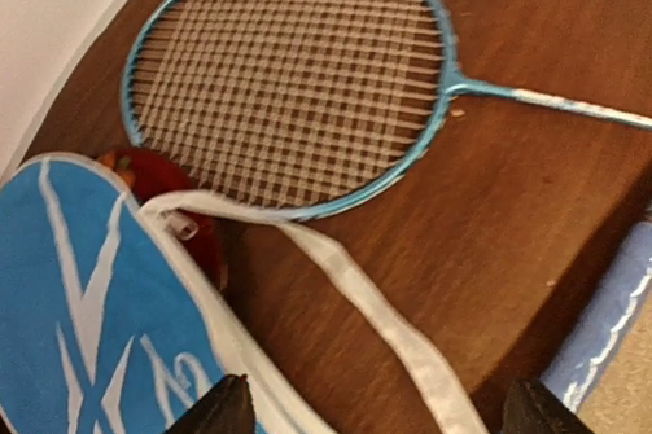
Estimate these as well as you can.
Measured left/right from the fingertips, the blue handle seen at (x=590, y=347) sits 11 centimetres to the right.
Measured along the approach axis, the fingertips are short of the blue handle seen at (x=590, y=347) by 7 centimetres.
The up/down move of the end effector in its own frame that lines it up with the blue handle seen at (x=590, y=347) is 7 centimetres down.
